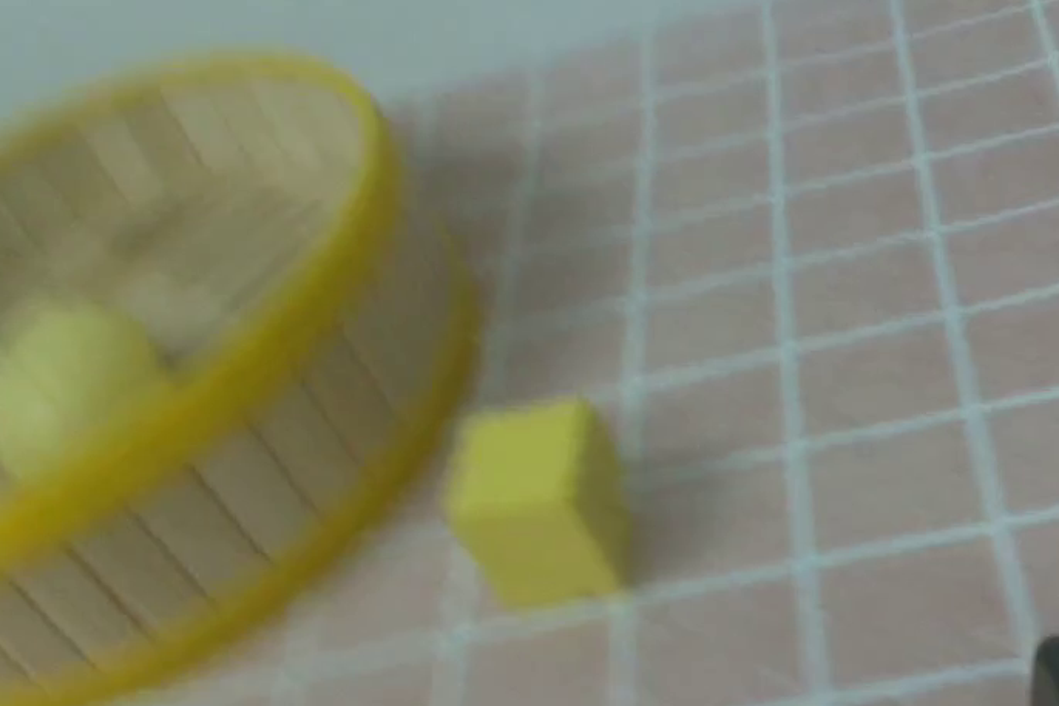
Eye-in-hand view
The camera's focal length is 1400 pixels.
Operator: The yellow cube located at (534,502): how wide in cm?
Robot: About 4.3 centimeters
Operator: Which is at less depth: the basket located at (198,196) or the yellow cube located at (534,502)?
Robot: The yellow cube
